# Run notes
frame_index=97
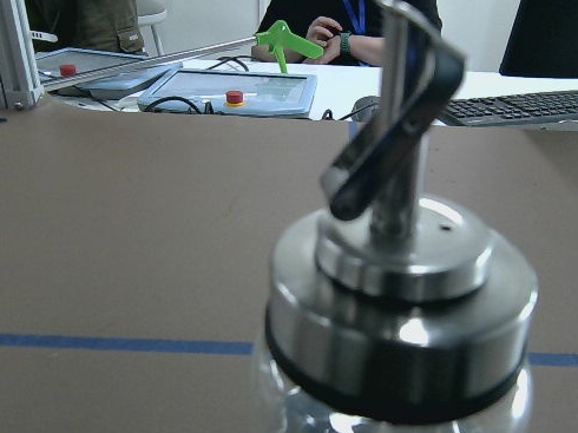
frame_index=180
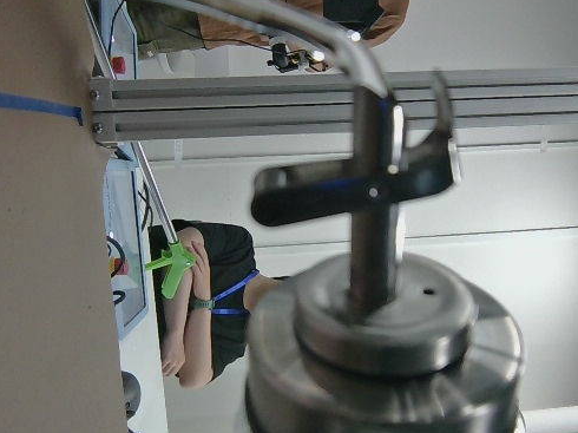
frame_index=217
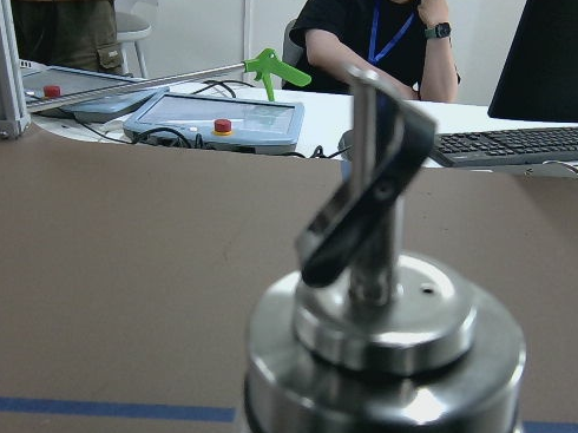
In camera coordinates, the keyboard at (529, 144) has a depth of 1.02 meters.
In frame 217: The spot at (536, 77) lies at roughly 0.72 meters from the camera.
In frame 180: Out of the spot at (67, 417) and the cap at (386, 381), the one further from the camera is the spot at (67, 417).
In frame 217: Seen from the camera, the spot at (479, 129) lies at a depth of 1.15 meters.
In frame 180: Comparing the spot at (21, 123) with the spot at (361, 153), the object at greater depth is the spot at (21, 123).
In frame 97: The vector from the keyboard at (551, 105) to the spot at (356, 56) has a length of 0.62 meters.
